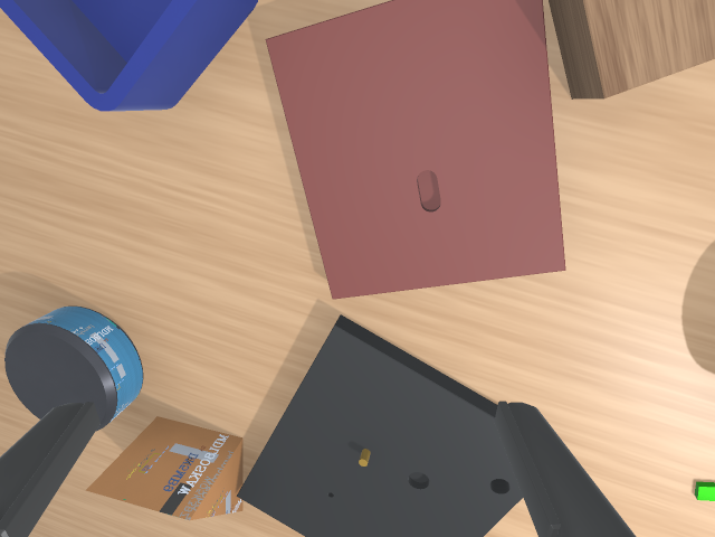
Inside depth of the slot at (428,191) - 0.5cm
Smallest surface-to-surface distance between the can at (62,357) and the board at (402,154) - 15.6cm
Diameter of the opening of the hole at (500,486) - 1.2cm
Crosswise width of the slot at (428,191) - 1.0cm
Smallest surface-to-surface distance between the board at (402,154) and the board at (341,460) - 1.6cm
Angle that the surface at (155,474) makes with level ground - 90 deg
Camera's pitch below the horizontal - 66 deg
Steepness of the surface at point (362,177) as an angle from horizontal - 0 deg
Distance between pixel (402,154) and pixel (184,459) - 24.3cm
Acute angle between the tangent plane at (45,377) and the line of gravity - 90 deg
